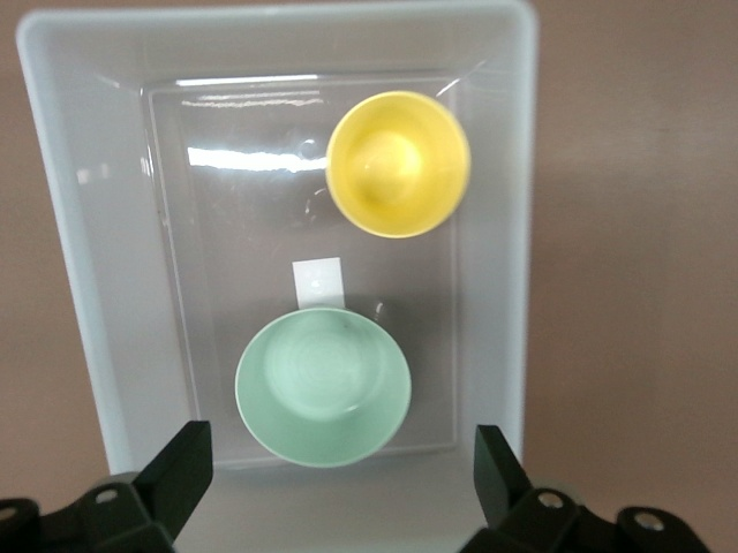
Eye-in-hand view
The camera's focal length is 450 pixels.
<question>depth of the spot at pixel (217, 501)
Round it. Use a full sentence.</question>
<answer>The camera is separated from the spot at pixel (217, 501) by 34 centimeters.</answer>
<question>What's the camera's distance to the spot at pixel (653, 519)? Round it. Use a full sentence.</question>
<answer>The spot at pixel (653, 519) has a depth from the camera of 9 centimeters.</answer>
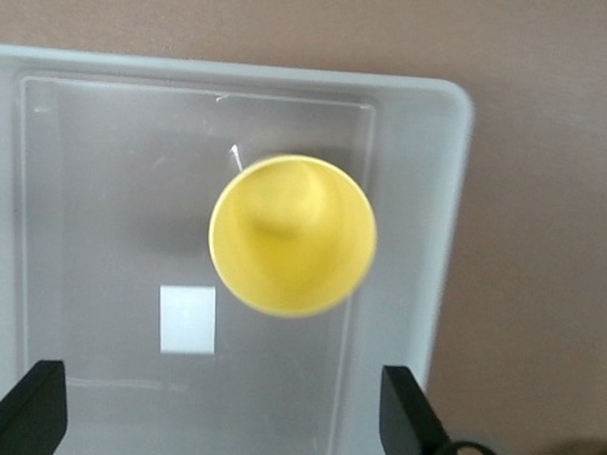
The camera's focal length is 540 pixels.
<question>depth of the spot at pixel (598, 181)
Round it. Use a full sentence.</question>
<answer>The camera is separated from the spot at pixel (598, 181) by 35 centimeters.</answer>
<question>What's the camera's distance to the spot at pixel (604, 288)? Round it. Use a full sentence.</question>
<answer>The spot at pixel (604, 288) has a depth from the camera of 37 centimeters.</answer>
